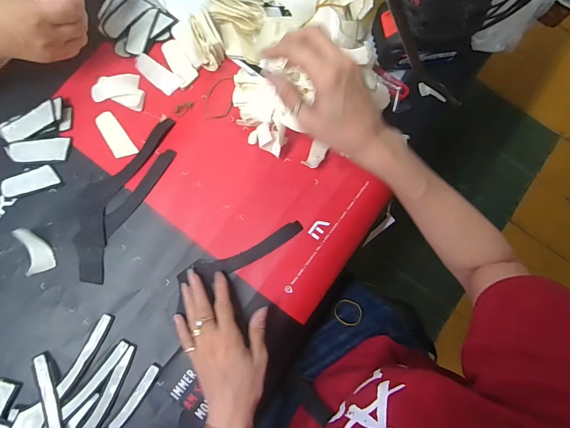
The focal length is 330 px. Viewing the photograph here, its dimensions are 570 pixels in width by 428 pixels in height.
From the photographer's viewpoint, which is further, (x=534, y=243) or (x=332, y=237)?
(x=534, y=243)

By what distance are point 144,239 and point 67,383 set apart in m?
0.185

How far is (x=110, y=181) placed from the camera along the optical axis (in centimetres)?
42.1

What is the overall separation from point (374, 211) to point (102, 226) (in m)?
0.356

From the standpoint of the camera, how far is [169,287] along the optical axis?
16.06 inches

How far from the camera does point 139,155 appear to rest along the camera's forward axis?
42.5 centimetres

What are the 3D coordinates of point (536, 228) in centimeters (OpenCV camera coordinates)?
(112.0, 6.4, 144.9)

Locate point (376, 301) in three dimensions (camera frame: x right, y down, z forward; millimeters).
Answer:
(160, 152, 571)

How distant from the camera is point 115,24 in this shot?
43.9cm

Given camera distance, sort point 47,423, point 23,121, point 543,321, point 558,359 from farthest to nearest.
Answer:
point 23,121, point 47,423, point 543,321, point 558,359

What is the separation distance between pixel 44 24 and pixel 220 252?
309 millimetres

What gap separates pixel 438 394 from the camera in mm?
251

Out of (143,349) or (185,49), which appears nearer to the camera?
(143,349)

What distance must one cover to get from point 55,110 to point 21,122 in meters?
0.043

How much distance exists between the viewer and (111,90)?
1.419 feet

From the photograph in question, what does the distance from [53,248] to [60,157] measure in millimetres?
118

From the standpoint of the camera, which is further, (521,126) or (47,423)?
(521,126)

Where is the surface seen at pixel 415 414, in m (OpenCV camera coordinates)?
(0.102, 0.156, 0.254)

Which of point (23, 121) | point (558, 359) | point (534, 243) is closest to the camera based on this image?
point (558, 359)

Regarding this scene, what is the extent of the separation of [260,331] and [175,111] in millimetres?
302

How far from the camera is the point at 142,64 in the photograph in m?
0.436

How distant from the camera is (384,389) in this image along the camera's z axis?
300 millimetres

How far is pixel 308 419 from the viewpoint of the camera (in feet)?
1.437
